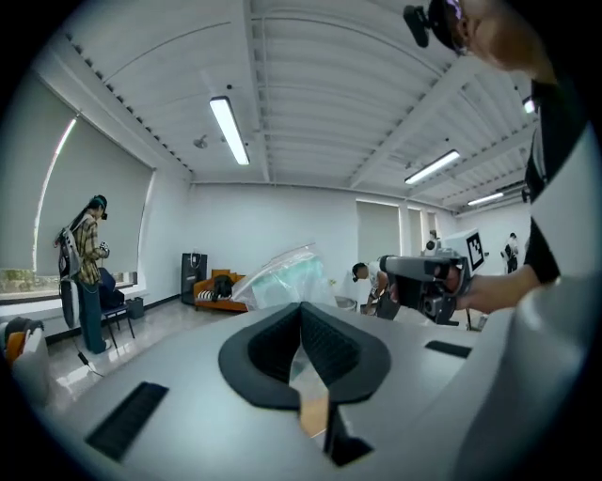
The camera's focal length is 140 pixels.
Depth of the surface at (185, 187) from the viewer?
(1) 2.67 m (2) 1.43 m
1
Give the depth of the surface at (348, 255) relative to the camera.
(1) 4.43 m (2) 3.13 m
2
What's the distance to the surface at (408, 157) from the camera position?
(1) 1.23 m (2) 2.00 m
2
Give me the depth of the surface at (285, 206).
(1) 3.09 m (2) 1.45 m
1
Where along the depth axis is the surface at (358, 224), counting from the camera?
(1) 3.33 m (2) 10.83 m (3) 6.00 m (4) 19.55 m
1
If you stretched a string from the surface at (285, 206) straight to the surface at (348, 255), how long would it be?
(1) 1.81 m (2) 3.47 m
1
Find out if the surface at (376, 194) is farther than 1.5 m from the camera
(1) Yes (2) No
1
In this picture, how far from the camera is the surface at (254, 205)?
(1) 3.01 m (2) 1.81 m
1
